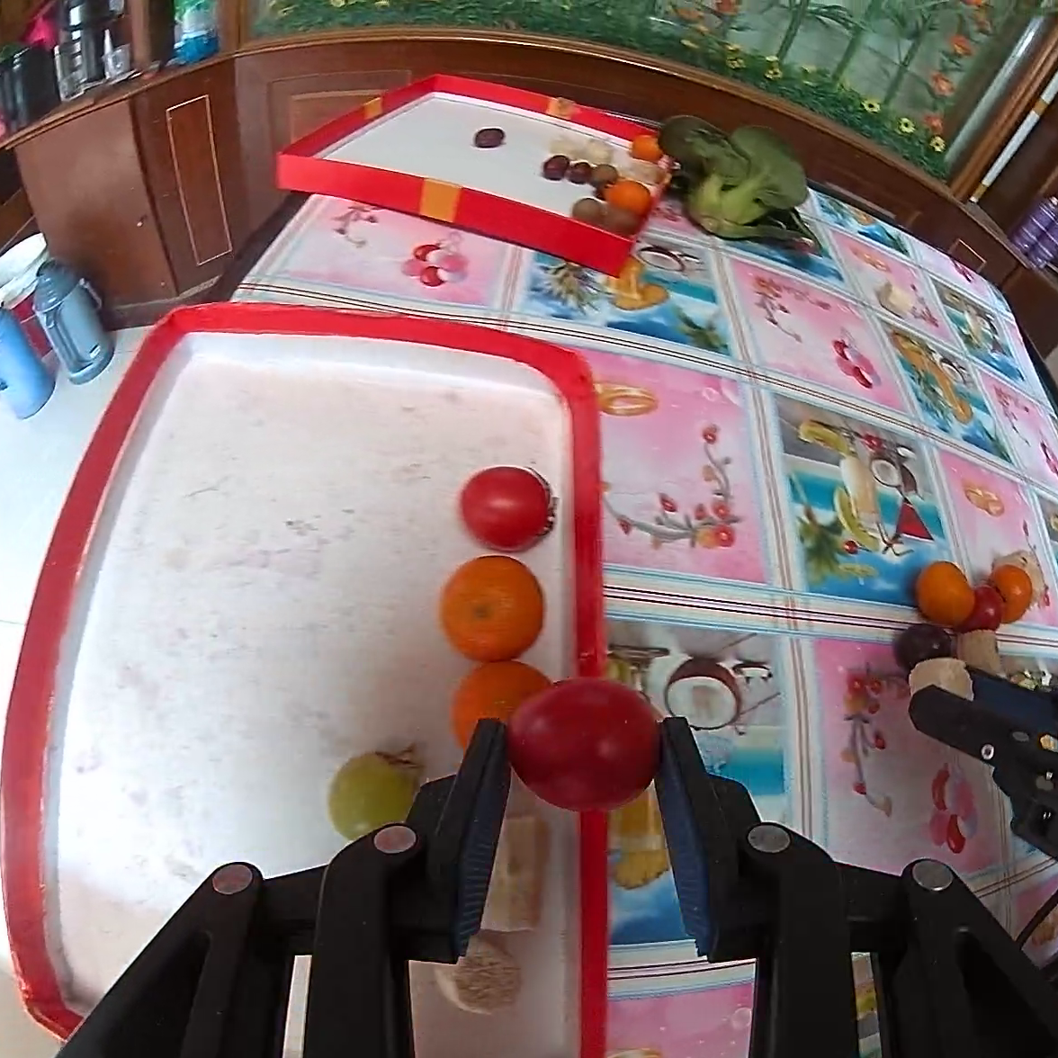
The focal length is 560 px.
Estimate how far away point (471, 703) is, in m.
0.165
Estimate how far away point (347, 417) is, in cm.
21.5
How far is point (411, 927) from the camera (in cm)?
6.6
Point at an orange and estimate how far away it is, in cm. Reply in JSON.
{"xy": [489, 606], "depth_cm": 17.4}
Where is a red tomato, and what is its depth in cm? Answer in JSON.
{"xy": [585, 737], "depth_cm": 10.5}
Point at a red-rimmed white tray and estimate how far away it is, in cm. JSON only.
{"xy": [259, 533], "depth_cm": 18.5}
